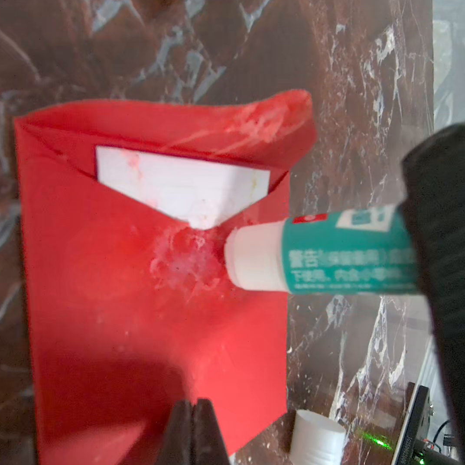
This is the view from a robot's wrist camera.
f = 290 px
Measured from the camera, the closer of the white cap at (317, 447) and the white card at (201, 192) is the white card.
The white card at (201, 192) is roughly 0.017 meters across.
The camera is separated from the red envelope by 0.085 meters.
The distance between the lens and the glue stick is 0.076 meters.
